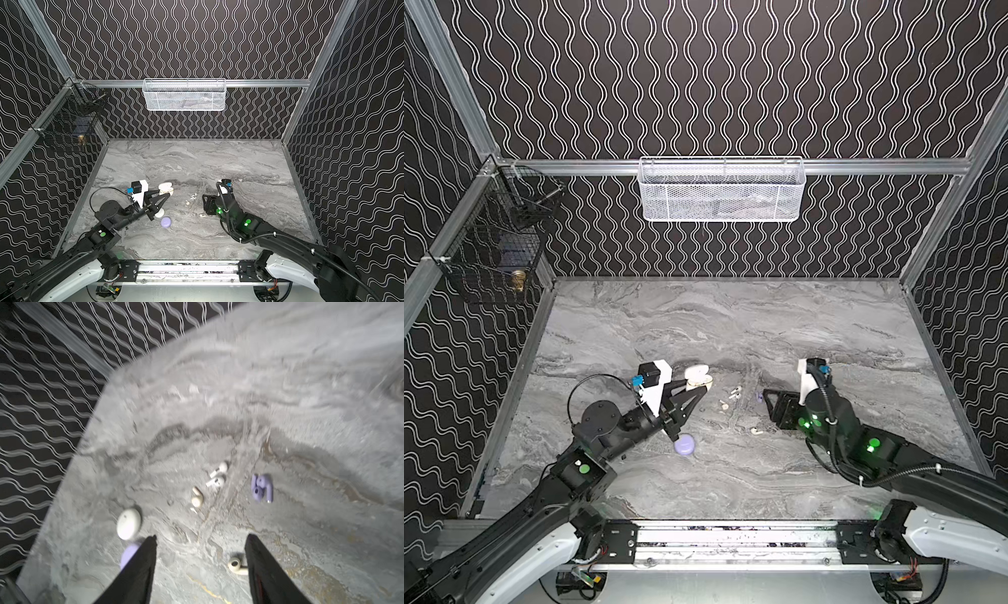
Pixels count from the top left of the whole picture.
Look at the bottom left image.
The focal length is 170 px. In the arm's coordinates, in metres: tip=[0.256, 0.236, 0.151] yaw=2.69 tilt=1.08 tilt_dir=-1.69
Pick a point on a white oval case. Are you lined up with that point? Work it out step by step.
White oval case: at (128, 523)
Where the gripper would land, going straight down: (260, 547)
Offset right in the image ≈ -0.216 m
Offset up in the image ≈ 0.037 m
Image right, in the arm's axes = (cos(yaw), sin(yaw)) = (cos(2.69), sin(2.69)) = (-0.900, 0.436)
Image up, in the arm's axes = (-sin(yaw), cos(yaw)) = (-0.436, -0.900)
Move = offset right × image right + offset up × image up = -0.216 × (-0.900, 0.436) + 0.037 × (-0.436, -0.900) = (0.178, -0.127) m
Goal = tip + move = (0.256, 0.236) + (0.178, -0.127) = (0.434, 0.109) m
Length of the move = √(0.178² + (-0.127)²) = 0.219 m
Lined up (within 0.02 m)? 0.219 ≥ 0.02, so no
